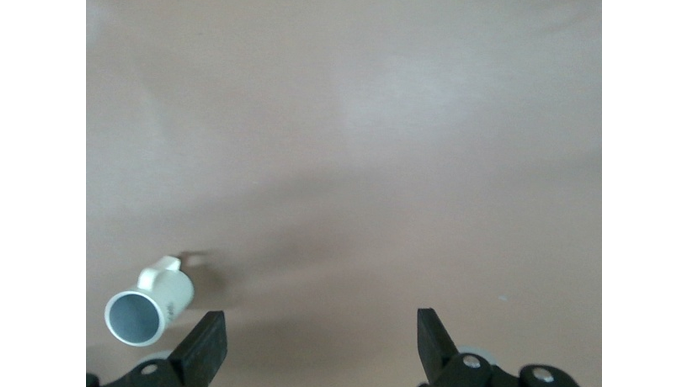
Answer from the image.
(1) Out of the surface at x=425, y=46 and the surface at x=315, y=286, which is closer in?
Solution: The surface at x=425, y=46.
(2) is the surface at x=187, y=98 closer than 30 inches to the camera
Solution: Yes.
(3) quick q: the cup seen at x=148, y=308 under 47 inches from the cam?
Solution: Yes.
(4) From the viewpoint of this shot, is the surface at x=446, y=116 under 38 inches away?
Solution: Yes.
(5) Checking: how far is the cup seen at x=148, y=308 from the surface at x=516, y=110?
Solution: Roughly 24.2 inches.
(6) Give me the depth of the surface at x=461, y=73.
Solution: Roughly 18.3 inches.
